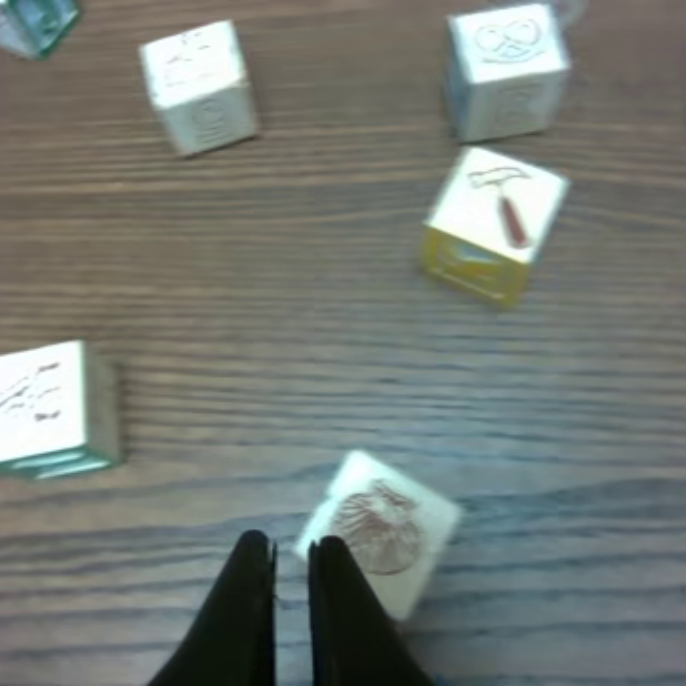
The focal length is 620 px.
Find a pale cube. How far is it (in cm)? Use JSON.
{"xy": [197, 82], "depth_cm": 19.8}
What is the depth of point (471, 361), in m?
0.187
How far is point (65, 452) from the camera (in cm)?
16.5
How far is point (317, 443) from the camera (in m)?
0.184
